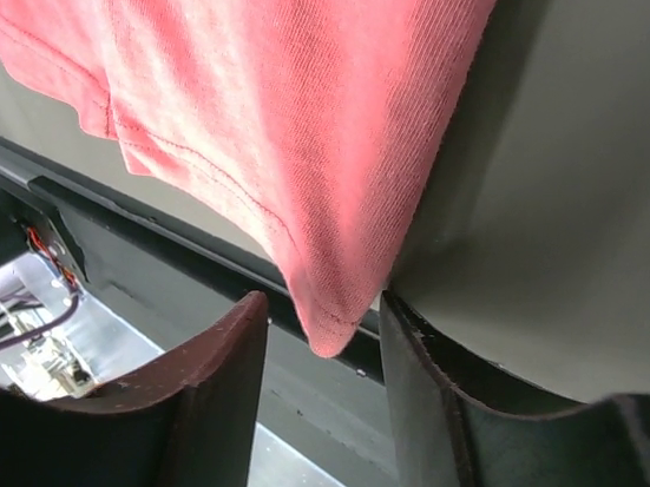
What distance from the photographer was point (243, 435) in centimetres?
10.0

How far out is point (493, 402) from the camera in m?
0.067

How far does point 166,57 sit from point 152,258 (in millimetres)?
161

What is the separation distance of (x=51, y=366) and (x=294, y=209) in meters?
0.982

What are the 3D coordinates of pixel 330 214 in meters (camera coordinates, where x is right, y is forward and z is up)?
(0.002, 0.123, 0.008)

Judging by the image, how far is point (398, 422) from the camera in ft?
0.345

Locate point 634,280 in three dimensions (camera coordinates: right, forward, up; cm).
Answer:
(6.3, 9.2, -0.7)

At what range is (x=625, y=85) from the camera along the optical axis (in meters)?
0.074

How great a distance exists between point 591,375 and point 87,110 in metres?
0.191

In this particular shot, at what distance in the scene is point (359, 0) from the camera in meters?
0.085

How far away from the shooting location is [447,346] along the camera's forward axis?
3.86 inches

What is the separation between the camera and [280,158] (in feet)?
0.404

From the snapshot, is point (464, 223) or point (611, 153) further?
point (464, 223)

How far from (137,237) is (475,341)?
0.717ft

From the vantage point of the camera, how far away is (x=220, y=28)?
12.1 centimetres

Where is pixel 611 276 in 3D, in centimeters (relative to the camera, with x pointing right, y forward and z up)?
(6.0, 9.5, -0.7)

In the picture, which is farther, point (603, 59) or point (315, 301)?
point (315, 301)

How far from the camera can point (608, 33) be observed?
71 mm

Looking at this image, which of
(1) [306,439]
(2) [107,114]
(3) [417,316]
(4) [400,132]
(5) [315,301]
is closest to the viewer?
(4) [400,132]

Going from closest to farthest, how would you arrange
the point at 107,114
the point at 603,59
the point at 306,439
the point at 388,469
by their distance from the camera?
the point at 603,59
the point at 107,114
the point at 388,469
the point at 306,439

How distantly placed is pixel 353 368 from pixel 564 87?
13.8 cm

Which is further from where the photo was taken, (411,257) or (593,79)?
(411,257)

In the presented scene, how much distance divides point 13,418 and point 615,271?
10.2cm
